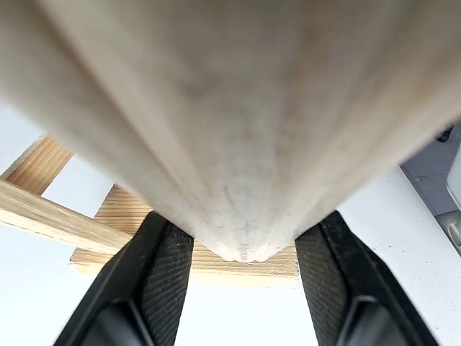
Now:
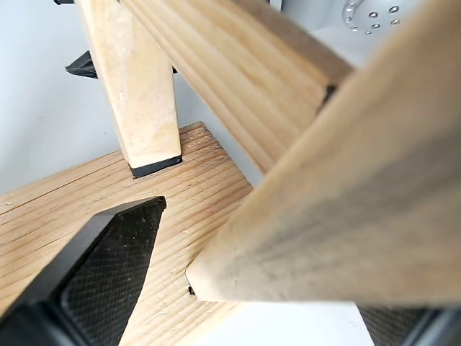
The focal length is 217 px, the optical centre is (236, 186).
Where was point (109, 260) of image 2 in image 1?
on the gripper
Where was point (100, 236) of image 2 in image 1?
on the gripper
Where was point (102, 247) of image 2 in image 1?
on the gripper
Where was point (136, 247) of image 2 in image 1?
on the gripper
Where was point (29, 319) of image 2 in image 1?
on the gripper
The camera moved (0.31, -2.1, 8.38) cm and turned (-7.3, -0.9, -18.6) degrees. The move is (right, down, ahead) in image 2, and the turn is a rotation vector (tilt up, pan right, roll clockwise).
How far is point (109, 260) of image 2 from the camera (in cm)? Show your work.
In image 1: it moves with the camera, so can't triangulate
Depth by eye ≈ 6.2 cm
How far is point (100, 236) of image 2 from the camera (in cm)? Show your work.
In image 1: it moves with the camera, so can't triangulate
Depth by eye ≈ 6.0 cm
